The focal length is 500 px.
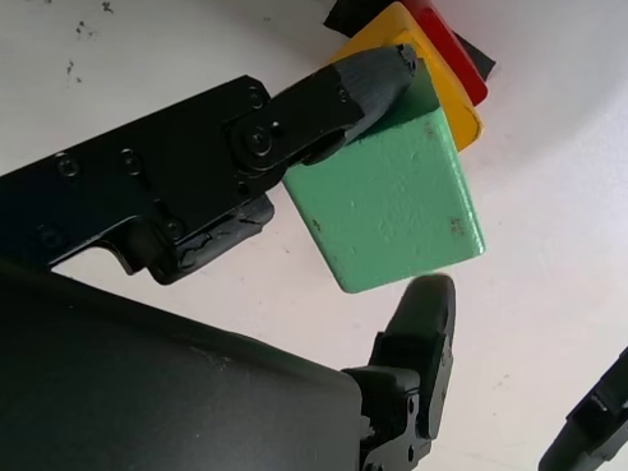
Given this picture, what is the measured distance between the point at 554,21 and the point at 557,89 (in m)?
0.035

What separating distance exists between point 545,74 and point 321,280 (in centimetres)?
18.3

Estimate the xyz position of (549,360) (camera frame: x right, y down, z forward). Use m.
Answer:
(0.178, 0.094, 0.371)

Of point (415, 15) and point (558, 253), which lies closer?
point (415, 15)

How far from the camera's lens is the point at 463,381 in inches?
15.41

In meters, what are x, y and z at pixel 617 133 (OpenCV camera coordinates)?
(0.164, -0.055, 0.270)

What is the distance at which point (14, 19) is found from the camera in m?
0.267

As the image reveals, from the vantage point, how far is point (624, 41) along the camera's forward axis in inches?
9.66

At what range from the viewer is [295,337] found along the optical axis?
37.7cm

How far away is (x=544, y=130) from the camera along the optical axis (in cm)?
27.4

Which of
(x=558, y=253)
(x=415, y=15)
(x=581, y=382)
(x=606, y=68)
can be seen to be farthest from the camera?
(x=581, y=382)

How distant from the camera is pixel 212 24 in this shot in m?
0.259

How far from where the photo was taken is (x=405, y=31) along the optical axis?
0.172 metres

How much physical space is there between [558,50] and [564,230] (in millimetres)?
111

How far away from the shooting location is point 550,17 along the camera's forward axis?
0.796ft

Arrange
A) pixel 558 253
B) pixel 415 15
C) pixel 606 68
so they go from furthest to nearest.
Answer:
1. pixel 558 253
2. pixel 606 68
3. pixel 415 15

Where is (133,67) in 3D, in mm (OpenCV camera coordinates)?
(-97, -91, 275)

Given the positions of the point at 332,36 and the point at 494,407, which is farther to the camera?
the point at 494,407

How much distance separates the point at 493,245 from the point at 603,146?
3.29 inches

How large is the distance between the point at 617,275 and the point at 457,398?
0.517 ft

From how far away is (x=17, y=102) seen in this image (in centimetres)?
29.3

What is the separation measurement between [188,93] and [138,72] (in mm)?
28

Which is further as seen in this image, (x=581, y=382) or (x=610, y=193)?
(x=581, y=382)
